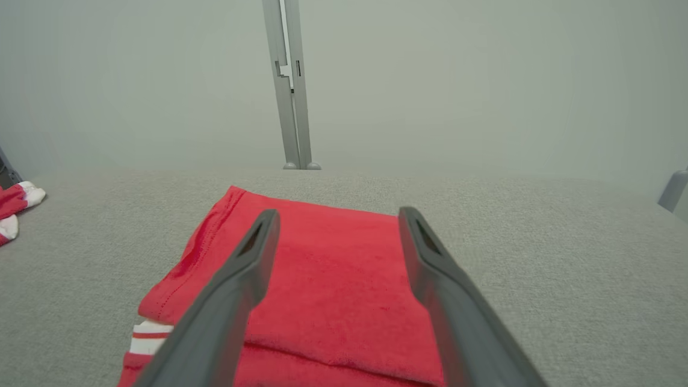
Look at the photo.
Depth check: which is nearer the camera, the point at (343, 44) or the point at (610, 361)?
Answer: The point at (610, 361) is closer.
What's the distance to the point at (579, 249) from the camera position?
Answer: The point at (579, 249) sits about 11.8 inches away.
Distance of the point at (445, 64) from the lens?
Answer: I'd say 26.5 inches.
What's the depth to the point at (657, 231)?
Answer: Roughly 13.1 inches from the viewpoint.
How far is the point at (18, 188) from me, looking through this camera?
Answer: I'd estimate 16.0 inches.
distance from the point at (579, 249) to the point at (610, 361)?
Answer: I get 4.9 inches.
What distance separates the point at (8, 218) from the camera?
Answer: The depth is 14.1 inches.
